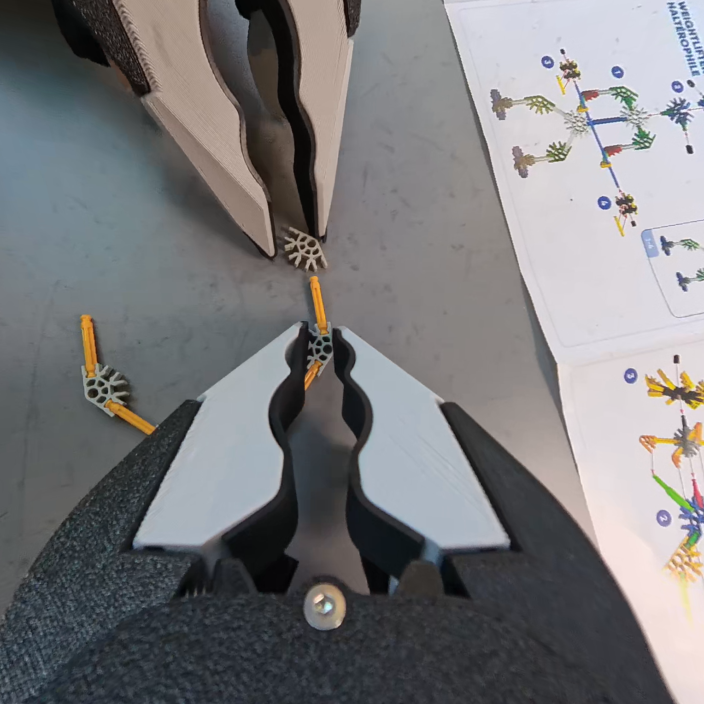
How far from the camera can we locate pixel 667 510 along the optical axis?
17.0 centimetres

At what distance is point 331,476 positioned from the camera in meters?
0.15

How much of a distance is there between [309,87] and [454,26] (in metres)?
0.12

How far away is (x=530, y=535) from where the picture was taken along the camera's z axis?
0.07 meters

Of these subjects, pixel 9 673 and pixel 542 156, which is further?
pixel 542 156

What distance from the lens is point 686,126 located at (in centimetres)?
21.2

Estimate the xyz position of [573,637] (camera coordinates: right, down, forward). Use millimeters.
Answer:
(31, 40, 53)

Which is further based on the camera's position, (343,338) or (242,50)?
(242,50)

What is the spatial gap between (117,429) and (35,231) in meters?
0.09

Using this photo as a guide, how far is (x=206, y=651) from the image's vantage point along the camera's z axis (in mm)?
44

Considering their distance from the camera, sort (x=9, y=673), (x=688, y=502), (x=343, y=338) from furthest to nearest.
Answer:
1. (x=688, y=502)
2. (x=343, y=338)
3. (x=9, y=673)

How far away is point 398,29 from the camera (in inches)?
7.59

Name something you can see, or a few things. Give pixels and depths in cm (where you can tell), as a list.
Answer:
- chain (104, 388)
- loose connector (305, 247): 16.0 cm

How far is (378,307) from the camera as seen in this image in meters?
0.16

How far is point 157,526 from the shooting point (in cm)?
6.2

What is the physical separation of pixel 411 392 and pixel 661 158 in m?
0.20

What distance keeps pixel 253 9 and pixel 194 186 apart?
0.211ft

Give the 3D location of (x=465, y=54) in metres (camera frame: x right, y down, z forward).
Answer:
(0.054, -0.146, 0.197)
